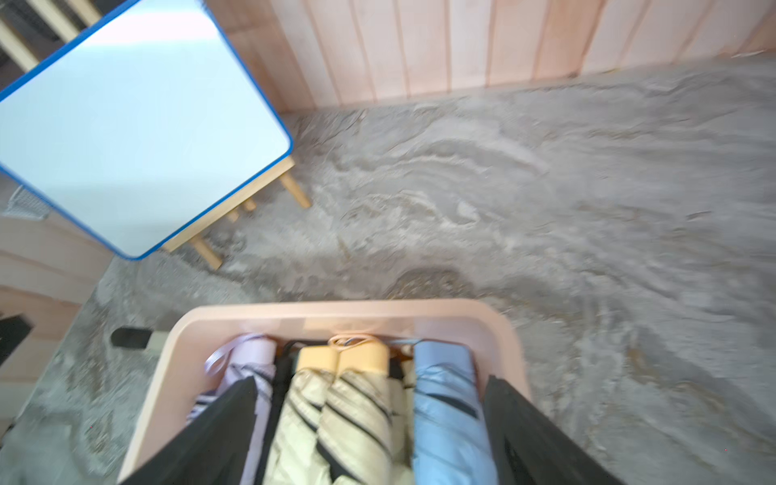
> Gripper needs to face the blue fabric at pixel [451, 458]. What's the shift across and up/down?
5.5 cm to the right, then 12.8 cm down
